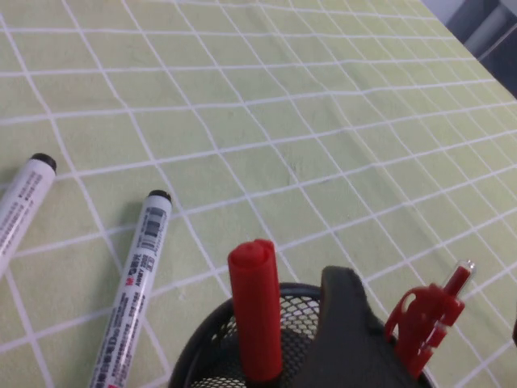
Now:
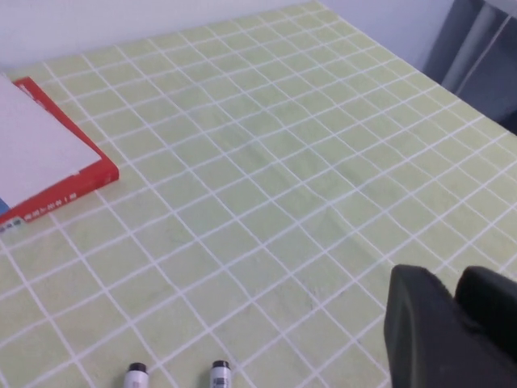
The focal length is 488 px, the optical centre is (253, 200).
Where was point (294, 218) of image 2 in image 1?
[286, 91]
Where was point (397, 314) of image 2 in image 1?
on the gripper
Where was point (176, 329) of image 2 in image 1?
[112, 147]
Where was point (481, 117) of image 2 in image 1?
[495, 81]
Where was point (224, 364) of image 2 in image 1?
[167, 197]
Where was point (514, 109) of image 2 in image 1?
hidden
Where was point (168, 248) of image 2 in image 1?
[125, 63]
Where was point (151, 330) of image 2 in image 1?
[77, 136]
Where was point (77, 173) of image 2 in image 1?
out of view
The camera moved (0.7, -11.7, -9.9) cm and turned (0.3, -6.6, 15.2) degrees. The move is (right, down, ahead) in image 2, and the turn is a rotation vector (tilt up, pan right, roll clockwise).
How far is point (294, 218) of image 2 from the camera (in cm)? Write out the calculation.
In image 1: (286, 91)
Lens distortion: small
Without the rotation = (286, 91) rotated by (-0.3, 6.6, -15.2) degrees = (312, 80)
Shift in y = 80 - 218 = -138 px
Pixels from centre = 80 - 200 = -120 px
Depth = (focal length * move down - pixels from centre * move ahead) / shift = (488 * (-11.7) - (-120) * (-9.9)) / (-138) = (-5709.6 - 1188) / (-138) = -6897.6 / (-138) = 50.0 cm
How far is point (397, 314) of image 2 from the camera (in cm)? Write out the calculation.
In image 1: it moves with the camera, so can't triangulate
Depth ~ 10.4 cm
